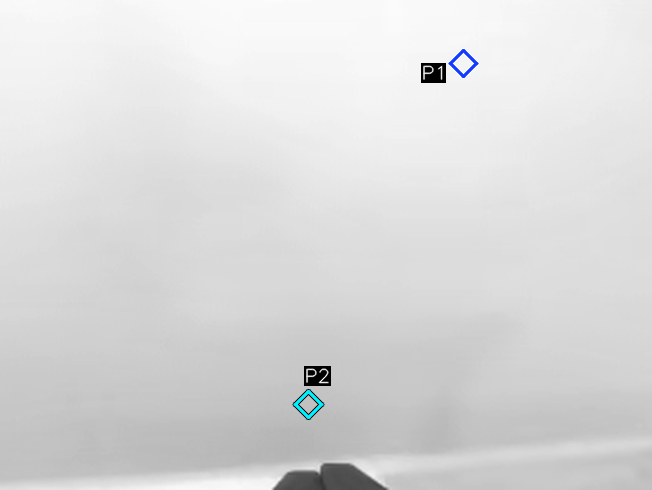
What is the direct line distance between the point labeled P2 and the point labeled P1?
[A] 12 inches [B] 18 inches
B
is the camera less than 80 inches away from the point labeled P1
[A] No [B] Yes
B
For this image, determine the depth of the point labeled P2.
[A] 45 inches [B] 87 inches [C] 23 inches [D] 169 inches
A
